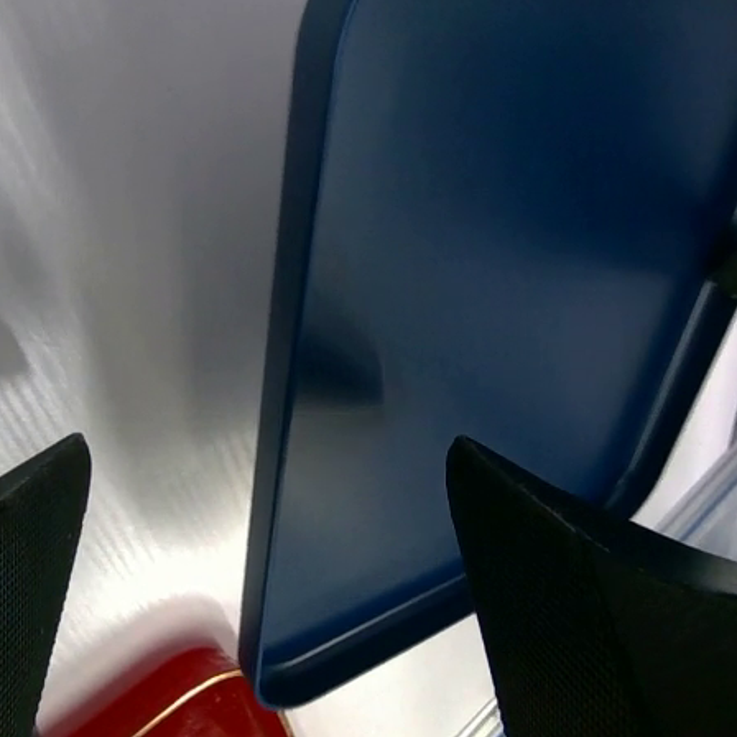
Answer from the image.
Input: The gripper must shift which way to line up with the blue lid @ (530, 155), left or right?
Output: Right
Input: How much further along its pointing direction must the tool tip go to reach the level of the blue lid @ (530, 155) in mm?
Output: About 50 millimetres
